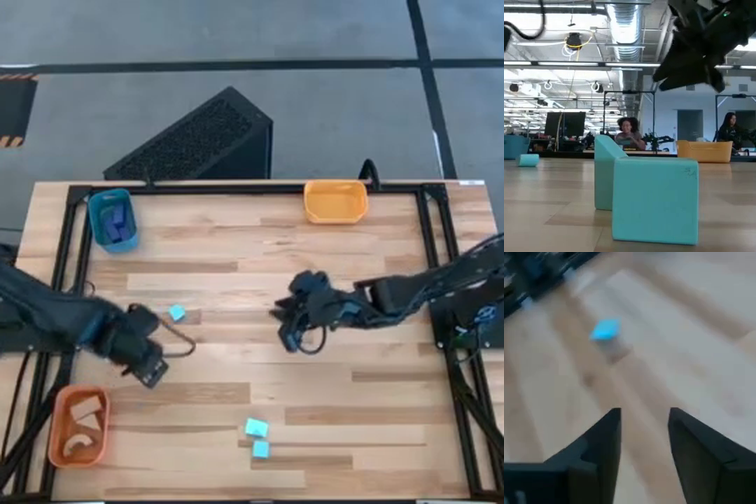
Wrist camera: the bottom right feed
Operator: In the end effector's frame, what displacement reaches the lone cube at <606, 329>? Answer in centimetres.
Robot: The lone cube at <606, 329> is 4.0 centimetres left, 0.4 centimetres up and 26.4 centimetres forward.
